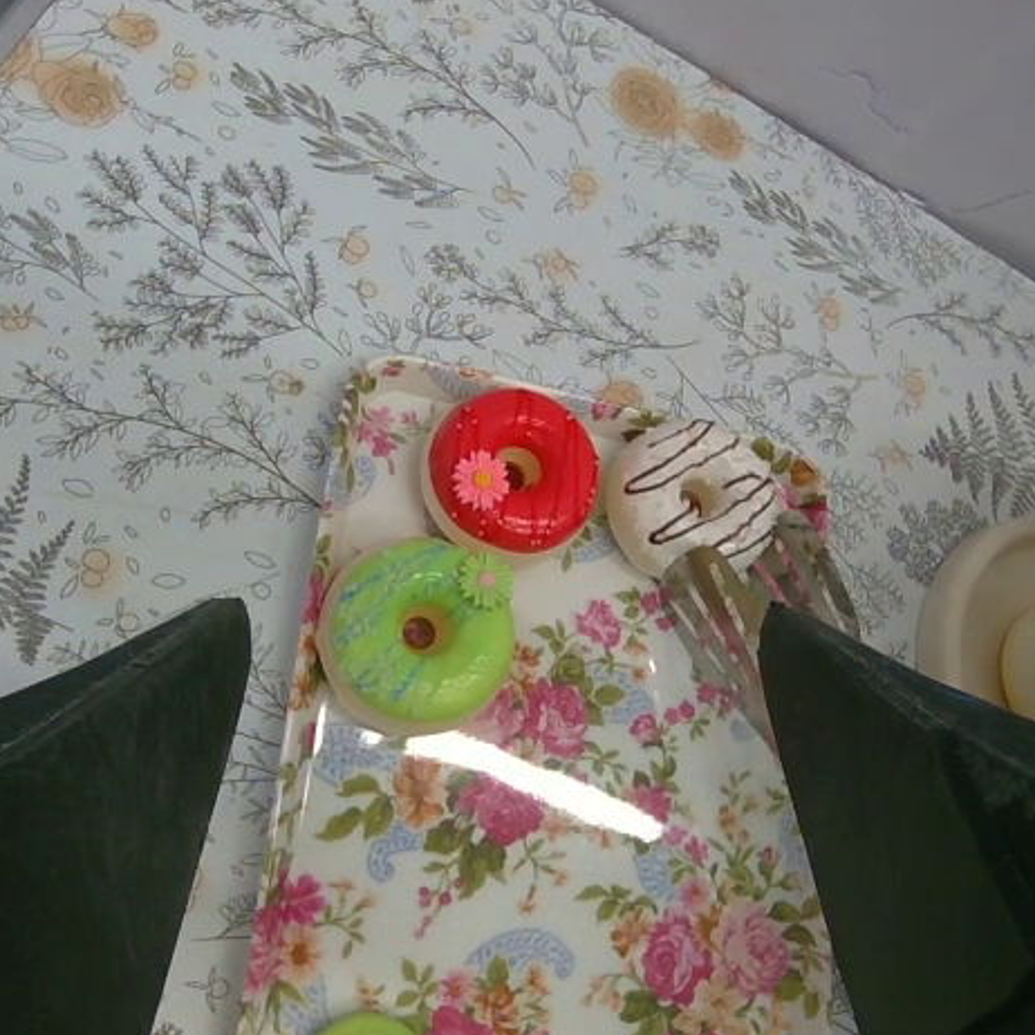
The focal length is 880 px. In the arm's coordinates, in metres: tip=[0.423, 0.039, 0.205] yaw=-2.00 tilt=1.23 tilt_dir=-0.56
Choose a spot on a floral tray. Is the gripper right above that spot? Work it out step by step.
Floral tray: at (563, 870)
Going straight down, the gripper lands at: (339, 723)
Gap right in the image ~ 0.085 m
Gap up in the image ~ -0.050 m
Image right, in the arm's axes = (cos(yaw), sin(yaw)) = (cos(-2.00), sin(-2.00)) = (-0.416, -0.909)
Image up, in the arm's axes = (-sin(yaw), cos(yaw)) = (0.909, -0.416)
Move = gap right * image right + gap up * image up = 0.085 * (-0.416, -0.909) + (-0.050) * (0.909, -0.416) = (-0.081, -0.056) m
Target = tip + move = (0.423, 0.039) + (-0.081, -0.056) = (0.342, -0.017) m
Length of the move = sqrt((-0.081)**2 + (-0.056)**2) = 0.098 m
Lined up (within 0.02 m)? 0.098 >= 0.02, so no
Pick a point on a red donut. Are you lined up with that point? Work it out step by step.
Red donut: at (514, 464)
Going straight down, the gripper lands at: (339, 723)
Gap right in the image ~ 0.054 m
Gap up in the image ~ 0.093 m
Image right, in the arm's axes = (cos(yaw), sin(yaw)) = (cos(-2.00), sin(-2.00)) = (-0.416, -0.909)
Image up, in the arm's axes = (-sin(yaw), cos(yaw)) = (0.909, -0.416)
Move = gap right * image right + gap up * image up = 0.054 * (-0.416, -0.909) + 0.093 * (0.909, -0.416) = (0.062, -0.088) m
Target = tip + move = (0.423, 0.039) + (0.062, -0.088) = (0.485, -0.049) m
Length of the move = sqrt(0.062**2 + (-0.088)**2) = 0.108 m
Lined up (within 0.02 m)? 0.108 >= 0.02, so no
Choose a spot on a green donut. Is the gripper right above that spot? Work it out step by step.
Green donut: at (413, 632)
Going straight down, the gripper lands at: (339, 723)
Gap right in the image ~ 0.018 m
Gap up in the image ~ 0.028 m
Image right, in the arm's axes = (cos(yaw), sin(yaw)) = (cos(-2.00), sin(-2.00)) = (-0.416, -0.909)
Image up, in the arm's axes = (-sin(yaw), cos(yaw)) = (0.909, -0.416)
Move = gap right * image right + gap up * image up = 0.018 * (-0.416, -0.909) + 0.028 * (0.909, -0.416) = (0.018, -0.028) m
Target = tip + move = (0.423, 0.039) + (0.018, -0.028) = (0.441, 0.011) m
Length of the move = sqrt(0.018**2 + (-0.028)**2) = 0.033 m
Lined up (within 0.02 m)? 0.033 >= 0.02, so no
